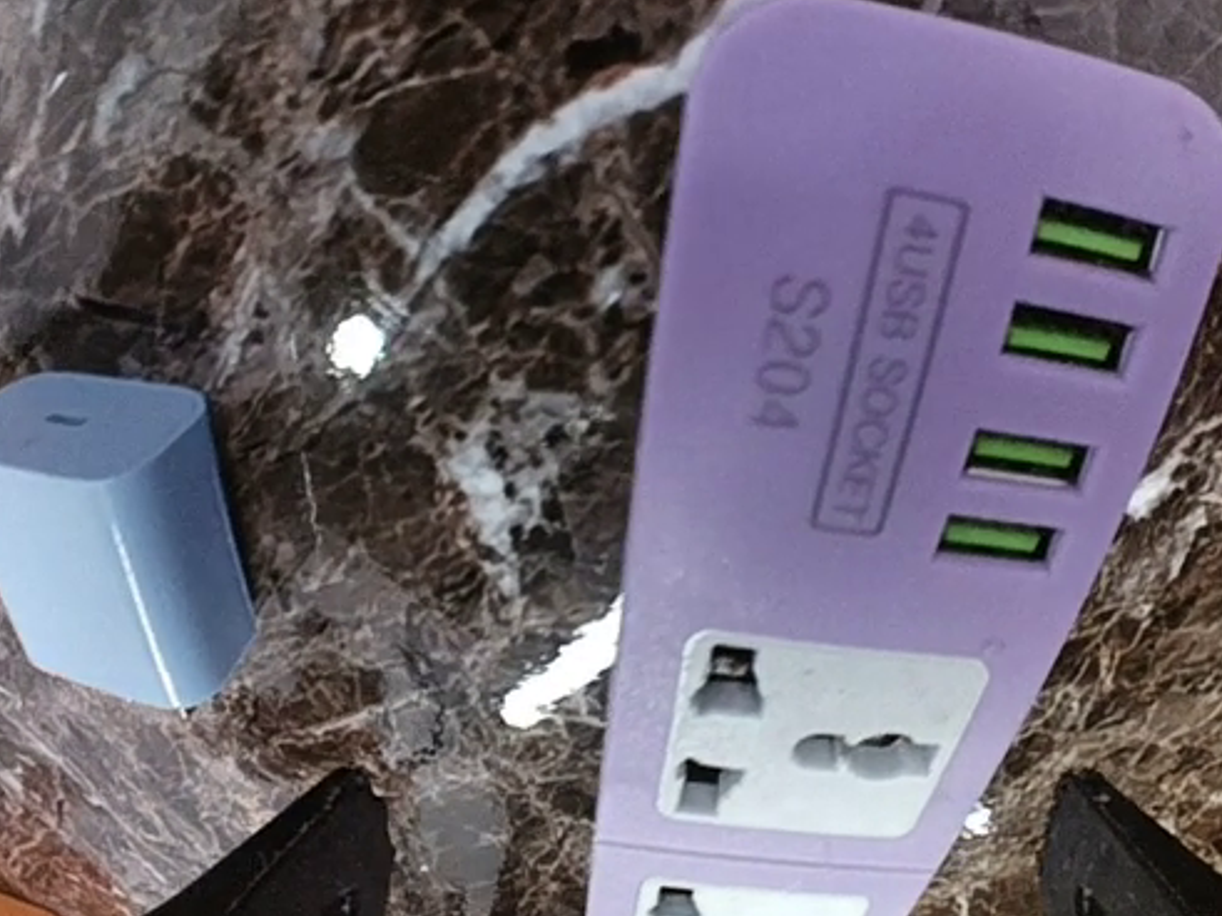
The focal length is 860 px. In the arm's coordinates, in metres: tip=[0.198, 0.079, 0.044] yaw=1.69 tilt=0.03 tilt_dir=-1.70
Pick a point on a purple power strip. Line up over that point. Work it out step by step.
Purple power strip: pixel (874, 155)
Going straight down, the gripper lands at: (720, 796)
Gap right in the picture ~ 0.013 m
Gap up in the picture ~ 0.076 m
Picture right, in the arm's axes = (cos(yaw), sin(yaw)) = (cos(1.69), sin(1.69)) = (-0.119, 0.993)
Picture up, in the arm's axes = (-sin(yaw), cos(yaw)) = (-0.993, -0.119)
Move = gap right * picture right + gap up * picture up = 0.013 * (-0.119, 0.993) + 0.076 * (-0.993, -0.119) = (-0.077, 0.004) m
New position = tip + move = (0.198, 0.079) + (-0.077, 0.004) = (0.121, 0.083) m
Length of the move = sqrt((-0.077)**2 + 0.004**2) = 0.077 m
Lined up before moving (within 0.02 m)? 0.077 >= 0.02, so no
